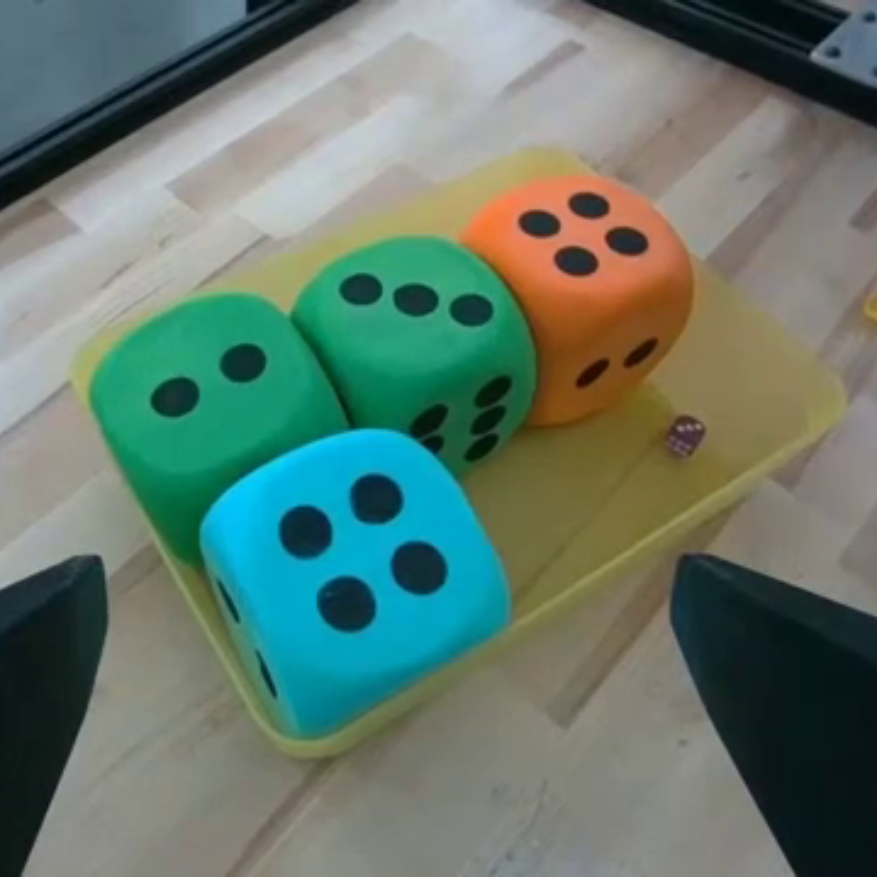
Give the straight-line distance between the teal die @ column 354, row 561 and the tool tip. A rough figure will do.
Distance from the claw tips to the teal die @ column 354, row 561 is estimated at 5 inches.
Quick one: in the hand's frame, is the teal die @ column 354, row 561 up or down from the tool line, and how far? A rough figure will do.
The gripper's vertical error to the teal die @ column 354, row 561, expressed in its own frame, is 2 inches down.
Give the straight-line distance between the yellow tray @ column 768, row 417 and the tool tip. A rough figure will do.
Distance from the claw tips to the yellow tray @ column 768, row 417 is estimated at 13 inches.
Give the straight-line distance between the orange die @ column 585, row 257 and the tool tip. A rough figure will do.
Distance from the claw tips to the orange die @ column 585, row 257 is estimated at 10 inches.
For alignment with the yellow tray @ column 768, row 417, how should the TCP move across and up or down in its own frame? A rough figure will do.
The in-plane displacement from the gripper axis to the yellow tray @ column 768, row 417 amounts to 8 inches to the right and 2 inches down.
